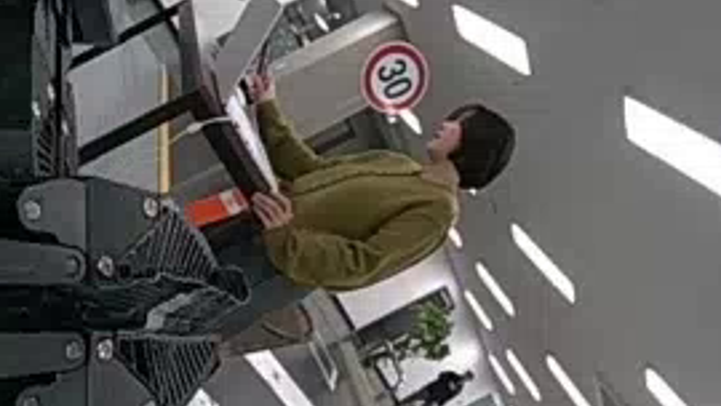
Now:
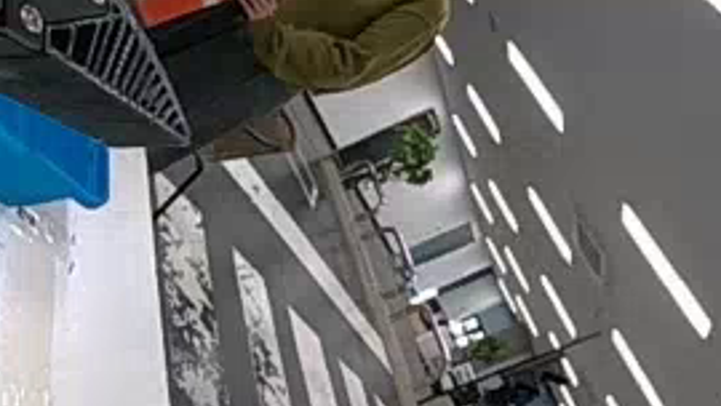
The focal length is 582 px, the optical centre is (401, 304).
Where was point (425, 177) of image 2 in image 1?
[443, 352]
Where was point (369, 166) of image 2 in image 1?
[387, 345]
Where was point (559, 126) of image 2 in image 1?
[570, 298]
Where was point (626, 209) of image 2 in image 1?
[650, 374]
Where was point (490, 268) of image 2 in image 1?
out of view
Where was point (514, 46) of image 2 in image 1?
[517, 227]
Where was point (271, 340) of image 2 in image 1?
out of view
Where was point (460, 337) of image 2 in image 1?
out of view
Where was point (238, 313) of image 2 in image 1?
out of view
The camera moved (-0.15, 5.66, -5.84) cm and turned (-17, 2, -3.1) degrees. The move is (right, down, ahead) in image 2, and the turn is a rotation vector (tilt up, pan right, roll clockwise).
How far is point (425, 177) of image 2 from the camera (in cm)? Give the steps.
In image 1: (443, 352)
Lens distortion: small
With the camera's turn undone = (443, 352) rotated by (17, -2, 3.1) degrees = (425, 179)
Disparity in y = 179 − 177 = 2 px, too small to triangulate
Depth by eye ≈ 835.4 cm
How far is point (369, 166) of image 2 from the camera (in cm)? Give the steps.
In image 1: (387, 345)
Lens distortion: small
With the camera's turn undone = (387, 345) rotated by (17, -2, 3.1) degrees = (368, 169)
Disparity in y = 169 − 166 = 3 px, too small to triangulate
Depth by eye ≈ 840.4 cm
